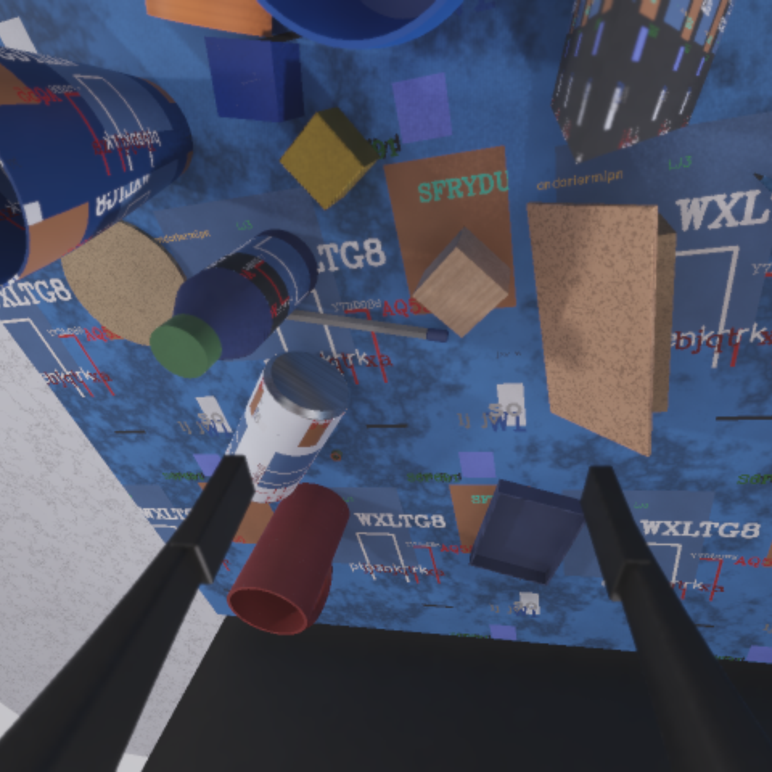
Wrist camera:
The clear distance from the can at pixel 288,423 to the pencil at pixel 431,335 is 0.023 meters.
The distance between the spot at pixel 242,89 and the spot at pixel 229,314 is 0.114 meters.
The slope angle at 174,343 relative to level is 0 deg.
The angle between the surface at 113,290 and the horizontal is 0 deg.
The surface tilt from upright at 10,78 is 6 deg.
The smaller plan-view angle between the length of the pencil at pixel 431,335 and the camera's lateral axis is 0 deg.
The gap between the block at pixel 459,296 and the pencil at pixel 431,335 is 0.021 meters.
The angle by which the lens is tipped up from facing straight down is 38 deg.
